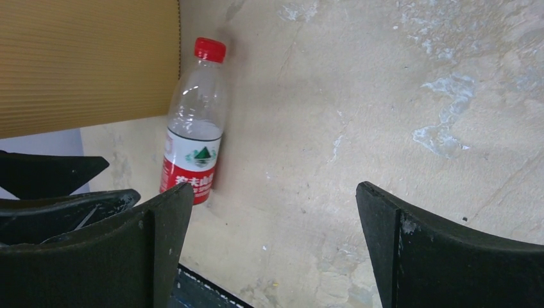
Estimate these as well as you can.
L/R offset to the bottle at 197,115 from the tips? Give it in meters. left 0.085
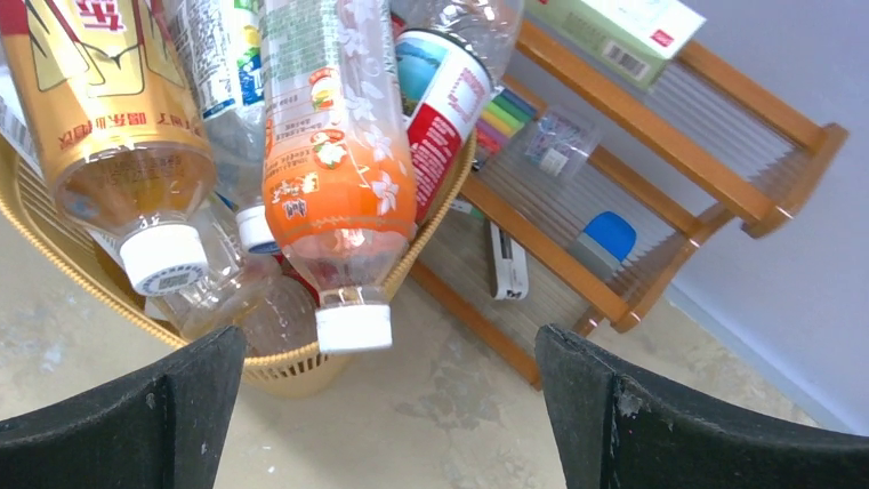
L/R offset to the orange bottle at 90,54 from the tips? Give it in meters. left 0.115
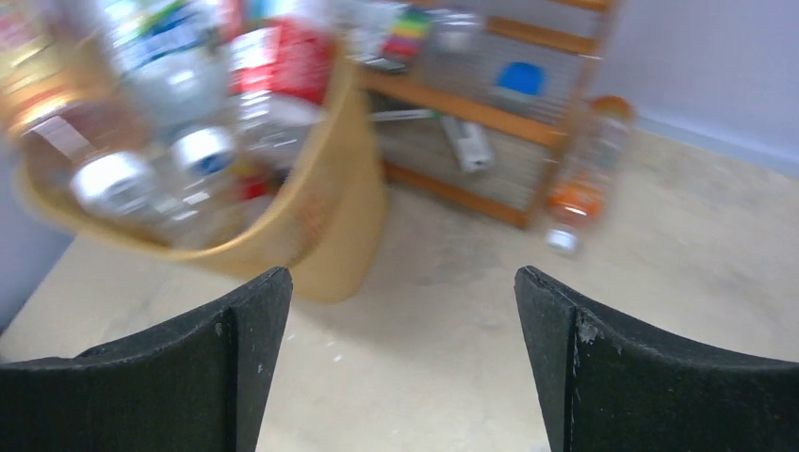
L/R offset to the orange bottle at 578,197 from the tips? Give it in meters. right 0.208
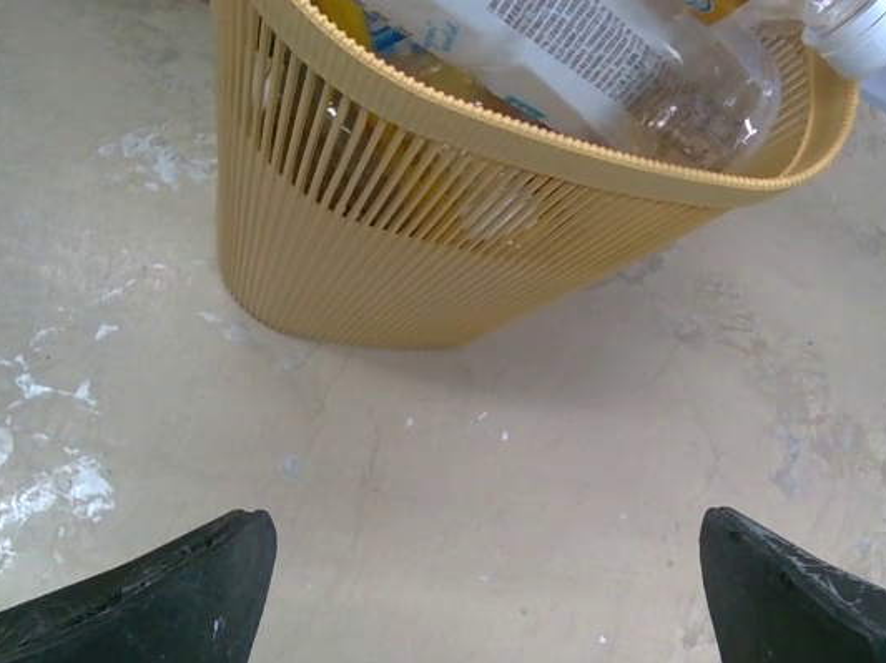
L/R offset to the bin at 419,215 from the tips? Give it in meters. left 0.031
